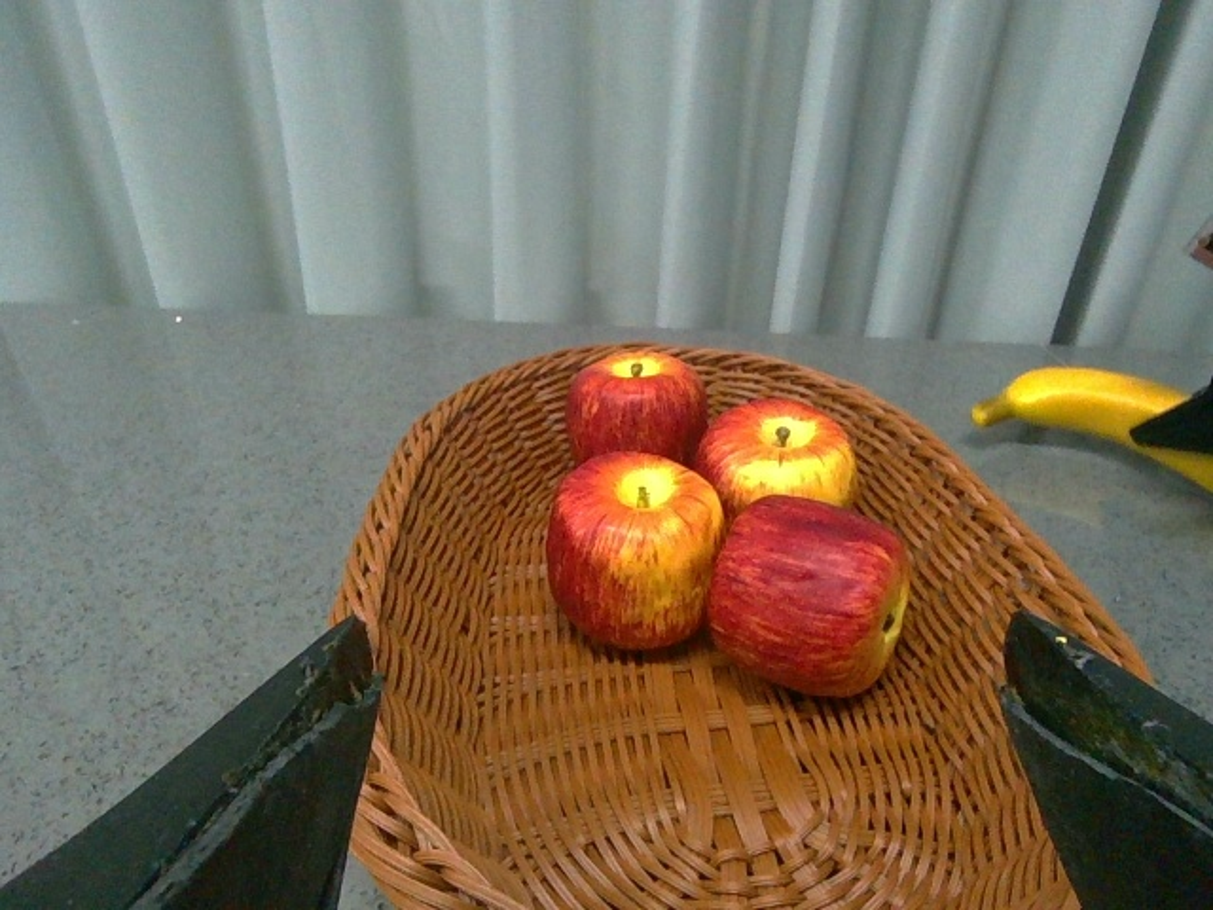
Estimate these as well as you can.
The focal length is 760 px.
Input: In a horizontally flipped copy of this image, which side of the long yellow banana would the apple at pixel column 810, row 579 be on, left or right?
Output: right
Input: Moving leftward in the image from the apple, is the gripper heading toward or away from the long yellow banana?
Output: away from
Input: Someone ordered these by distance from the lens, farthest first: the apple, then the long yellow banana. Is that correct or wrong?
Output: wrong
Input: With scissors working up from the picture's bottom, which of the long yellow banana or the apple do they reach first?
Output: the apple
